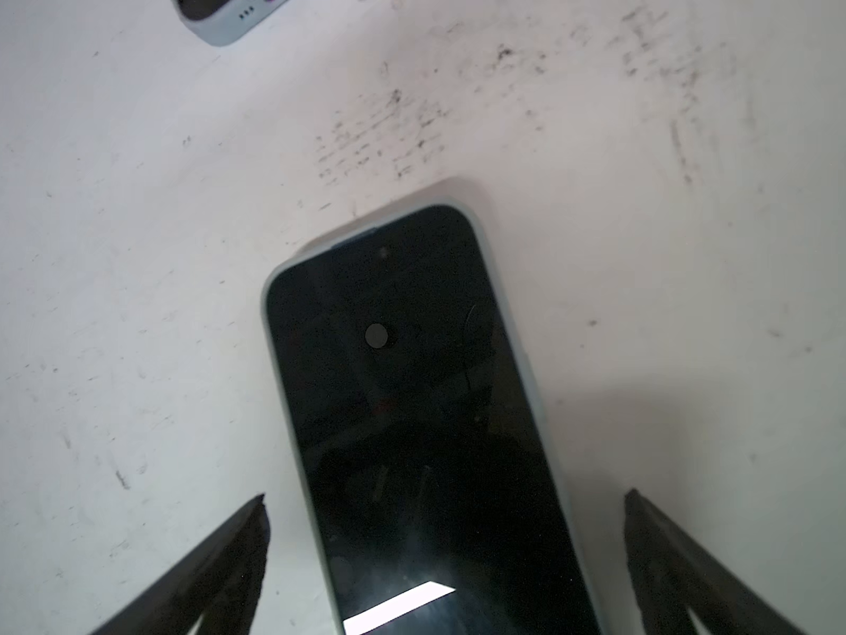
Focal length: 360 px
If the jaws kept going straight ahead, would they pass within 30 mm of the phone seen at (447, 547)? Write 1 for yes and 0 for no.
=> 1
